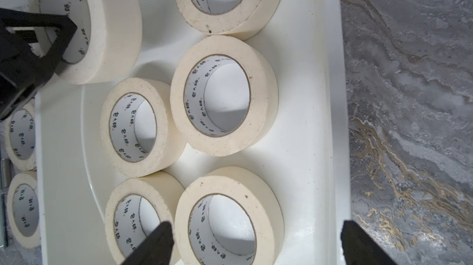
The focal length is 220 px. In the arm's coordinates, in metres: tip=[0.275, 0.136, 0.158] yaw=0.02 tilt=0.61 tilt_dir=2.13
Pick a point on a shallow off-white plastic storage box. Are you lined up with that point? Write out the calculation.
Shallow off-white plastic storage box: pixel (300, 157)
Spot straight below the gripper: (309, 167)
Gap right in the picture: about -0.010 m
Gap up in the picture: about 0.010 m
Picture right, in the arm's axes = (cos(yaw), sin(yaw)) = (cos(0.02), sin(0.02)) = (1.000, 0.020)
Picture up, in the arm's axes = (-sin(yaw), cos(yaw)) = (-0.020, 1.000)
Move = gap right * picture right + gap up * picture up = -0.010 * (1.000, 0.020) + 0.010 * (-0.020, 1.000) = (-0.010, 0.010) m
Goal = tip + move = (0.275, 0.136) + (-0.010, 0.010) = (0.265, 0.146) m
Distance to move = sqrt((-0.010)^2 + 0.010^2) = 0.014 m
Lined up (within 0.02 m)? 0.014 < 0.02, so yes
